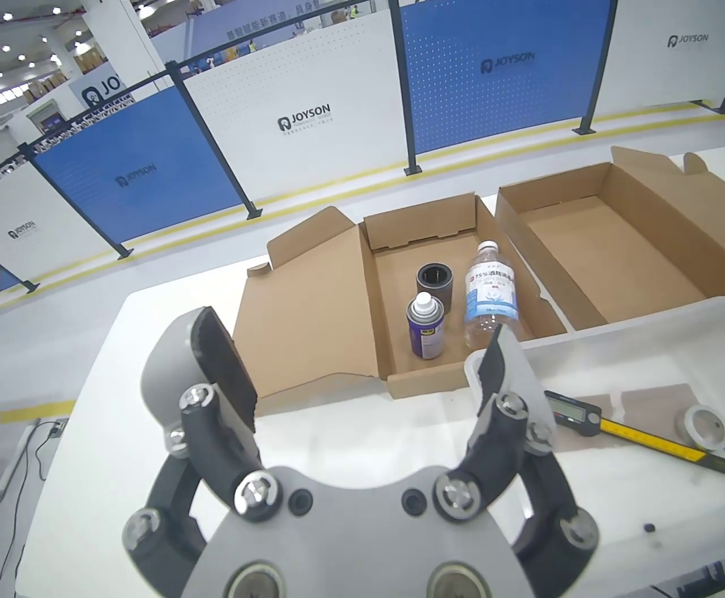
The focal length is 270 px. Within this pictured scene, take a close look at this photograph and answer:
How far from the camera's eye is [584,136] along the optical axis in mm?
2071

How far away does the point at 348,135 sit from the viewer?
2.14 metres

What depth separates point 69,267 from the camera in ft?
9.46

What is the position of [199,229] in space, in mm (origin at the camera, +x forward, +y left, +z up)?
(2614, 1564, 804)

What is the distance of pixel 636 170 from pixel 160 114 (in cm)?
272.1

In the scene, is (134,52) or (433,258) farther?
(134,52)

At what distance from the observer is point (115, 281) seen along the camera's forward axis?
8.048 feet

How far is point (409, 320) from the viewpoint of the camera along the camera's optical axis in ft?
1.06

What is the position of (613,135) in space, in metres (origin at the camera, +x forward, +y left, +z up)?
(1.995, -2.060, 1.426)

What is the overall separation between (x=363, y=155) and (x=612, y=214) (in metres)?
2.19

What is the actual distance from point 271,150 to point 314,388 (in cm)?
242.5

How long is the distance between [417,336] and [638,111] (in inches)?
133.72

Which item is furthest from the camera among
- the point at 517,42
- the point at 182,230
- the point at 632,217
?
the point at 182,230

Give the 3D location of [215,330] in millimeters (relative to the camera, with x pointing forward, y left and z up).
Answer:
(114, 60, -8)

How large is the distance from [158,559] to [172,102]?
106.48 inches

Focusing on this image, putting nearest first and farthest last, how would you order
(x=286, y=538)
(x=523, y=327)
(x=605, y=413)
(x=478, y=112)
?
(x=286, y=538), (x=605, y=413), (x=523, y=327), (x=478, y=112)

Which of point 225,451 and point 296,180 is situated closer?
point 225,451

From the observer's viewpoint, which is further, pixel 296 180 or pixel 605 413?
pixel 296 180

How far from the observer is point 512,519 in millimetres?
259

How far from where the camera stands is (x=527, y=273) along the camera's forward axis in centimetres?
35.8

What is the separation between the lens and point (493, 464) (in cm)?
6.9

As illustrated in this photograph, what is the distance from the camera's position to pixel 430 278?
1.313 feet

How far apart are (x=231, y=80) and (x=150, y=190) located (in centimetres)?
122.5
